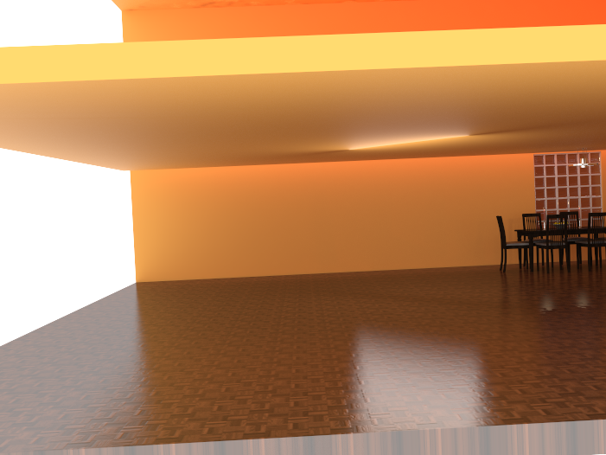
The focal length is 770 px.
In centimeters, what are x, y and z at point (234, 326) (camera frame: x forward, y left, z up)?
(710, 63, -91)

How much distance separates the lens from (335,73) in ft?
12.1

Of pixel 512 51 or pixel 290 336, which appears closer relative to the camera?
pixel 512 51

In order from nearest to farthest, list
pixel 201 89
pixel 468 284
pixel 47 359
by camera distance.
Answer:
pixel 201 89, pixel 47 359, pixel 468 284

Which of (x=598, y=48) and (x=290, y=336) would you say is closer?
(x=598, y=48)

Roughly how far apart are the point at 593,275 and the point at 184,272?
6.03m

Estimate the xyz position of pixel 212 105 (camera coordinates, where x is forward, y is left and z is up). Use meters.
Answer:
(4.61, 0.54, 0.73)

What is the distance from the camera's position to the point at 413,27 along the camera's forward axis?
11.9 metres

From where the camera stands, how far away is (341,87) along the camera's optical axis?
412cm

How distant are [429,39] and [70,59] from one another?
1.67 metres

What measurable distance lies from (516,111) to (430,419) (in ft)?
9.05

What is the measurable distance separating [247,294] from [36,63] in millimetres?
6276

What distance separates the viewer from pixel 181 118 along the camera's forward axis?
520 cm

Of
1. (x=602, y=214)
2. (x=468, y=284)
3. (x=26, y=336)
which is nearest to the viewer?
(x=26, y=336)

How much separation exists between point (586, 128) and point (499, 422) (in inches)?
181

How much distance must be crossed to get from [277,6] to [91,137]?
635 cm

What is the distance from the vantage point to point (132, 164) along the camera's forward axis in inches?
399

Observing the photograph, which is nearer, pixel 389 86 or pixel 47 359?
pixel 389 86

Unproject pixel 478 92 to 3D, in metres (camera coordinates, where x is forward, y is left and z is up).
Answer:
(4.55, -1.05, 0.80)

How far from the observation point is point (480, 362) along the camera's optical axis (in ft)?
16.5

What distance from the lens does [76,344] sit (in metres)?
6.55

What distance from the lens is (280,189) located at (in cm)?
1199

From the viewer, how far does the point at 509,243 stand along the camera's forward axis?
426 inches
